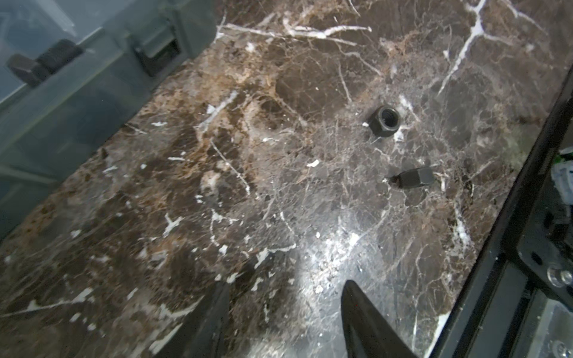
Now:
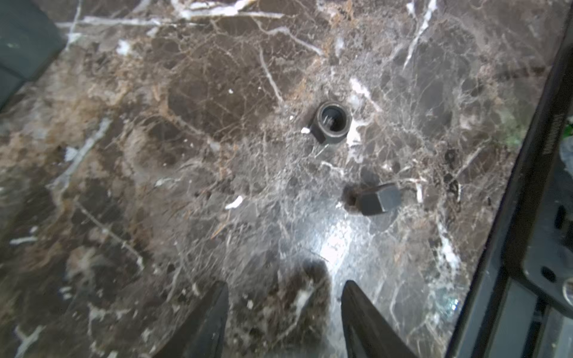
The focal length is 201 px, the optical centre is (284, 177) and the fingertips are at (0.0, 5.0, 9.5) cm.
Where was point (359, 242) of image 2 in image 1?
[397, 209]
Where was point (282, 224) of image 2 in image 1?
[344, 185]
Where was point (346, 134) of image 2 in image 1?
[396, 131]
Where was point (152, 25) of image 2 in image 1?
[269, 35]
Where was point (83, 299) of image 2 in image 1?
[209, 205]
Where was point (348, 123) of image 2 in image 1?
[399, 122]
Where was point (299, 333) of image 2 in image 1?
[349, 263]
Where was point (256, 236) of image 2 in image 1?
[325, 189]
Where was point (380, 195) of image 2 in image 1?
[420, 172]
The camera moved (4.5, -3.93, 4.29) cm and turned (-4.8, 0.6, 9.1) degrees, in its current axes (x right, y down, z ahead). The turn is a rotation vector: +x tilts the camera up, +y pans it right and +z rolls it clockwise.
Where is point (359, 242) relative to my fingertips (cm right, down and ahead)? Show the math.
In image 1: (397, 209)
Lens distortion: small
Without the rotation = (397, 209) rotated by (4.8, -0.6, -9.1) degrees = (396, 174)
Shift in y = 174 − 242 = -68 px
Pixels from centre = 174 − 177 = -3 px
Depth = (focal length × move down − pixels from centre × move ahead) ÷ shift = (201 × (-3.93) − (-3) × 4.29) ÷ (-68) = (-789.93 − (-12.87)) ÷ (-68) = -777.06 ÷ (-68) = 11.4 cm
Right of the camera ≈ 4.3 cm
Down from the camera ≈ 3.4 cm
Offset = (right, down, depth) − fingertips = (4.3, 3.4, 11.4) − (0.0, 5.0, 9.5) = (4.3, -1.6, 1.9) cm
Would the fingertips close on that exact spot? no
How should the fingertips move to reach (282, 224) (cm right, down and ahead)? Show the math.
In image 1: (344, 185)
Lens distortion: small
Without the rotation = (344, 185) rotated by (4.8, -0.6, -9.1) degrees = (341, 159)
Shift in y = 159 − 224 = -65 px
Pixels from centre = 159 − 177 = -18 px
Depth = (focal length × move down − pixels from centre × move ahead) ÷ shift = (201 × (-3.93) − (-18) × 4.29) ÷ (-65) = (-789.93 − (-77.22)) ÷ (-65) = -712.71 ÷ (-65) = 11.0 cm
Right of the camera ≈ -0.1 cm
Down from the camera ≈ 2.4 cm
Offset = (right, down, depth) − fingertips = (-0.1, 2.4, 11.0) − (0.0, 5.0, 9.5) = (-0.1, -2.6, 1.5) cm
Would the fingertips close on that exact spot? no
